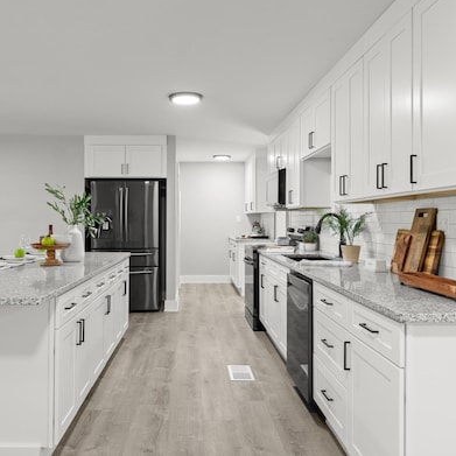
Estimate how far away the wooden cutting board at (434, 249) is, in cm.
256.6
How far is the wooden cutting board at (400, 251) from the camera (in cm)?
284.6
